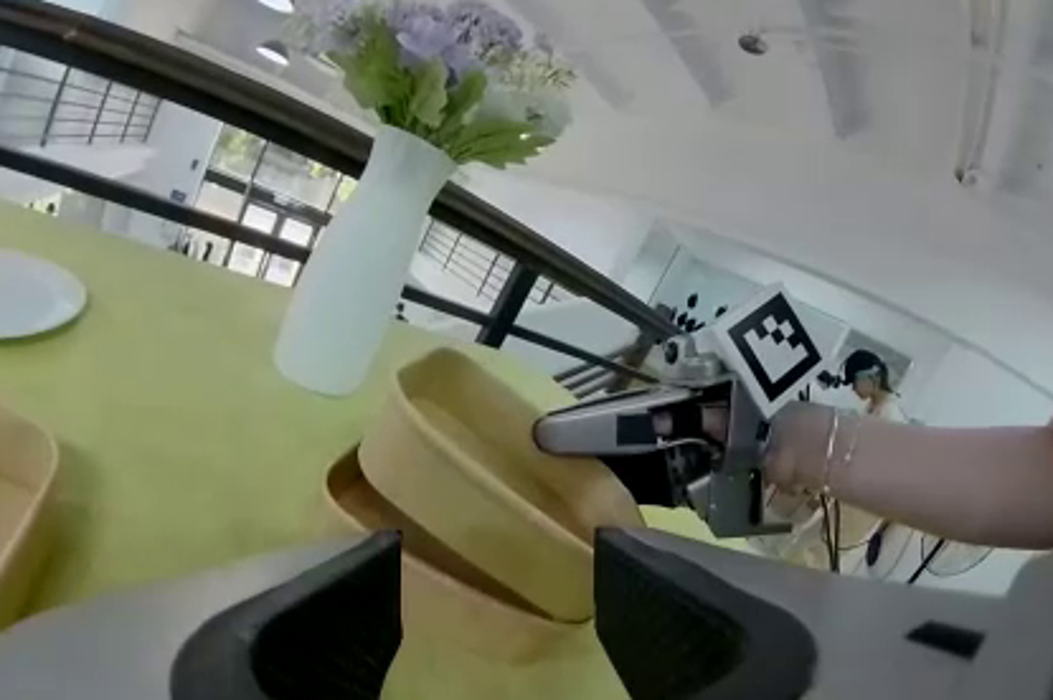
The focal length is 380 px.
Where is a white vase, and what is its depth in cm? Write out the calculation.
Pixel: (346, 292)
Endpoints: (321, 245), (405, 280)
Span in the image = sqrt((405 - 321)^2 + (280 - 245)^2) = 91 px
True span ≈ 7.9 cm
Distance from the camera = focal length * true span / span in the image = 380 * 7.9 / 91 = 33.0 cm
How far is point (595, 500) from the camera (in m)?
0.240
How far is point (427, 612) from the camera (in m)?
0.170
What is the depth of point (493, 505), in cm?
14.9
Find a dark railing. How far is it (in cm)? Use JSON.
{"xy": [534, 257], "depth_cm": 86.5}
